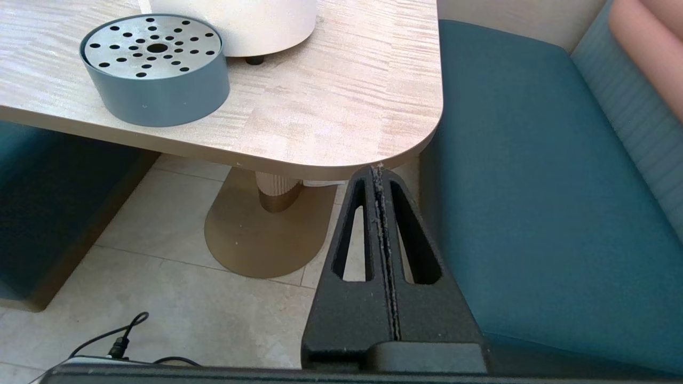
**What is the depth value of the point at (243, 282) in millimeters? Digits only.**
1017

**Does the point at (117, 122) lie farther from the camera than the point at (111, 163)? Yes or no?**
No.

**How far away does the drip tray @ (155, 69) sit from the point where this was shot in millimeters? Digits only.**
297

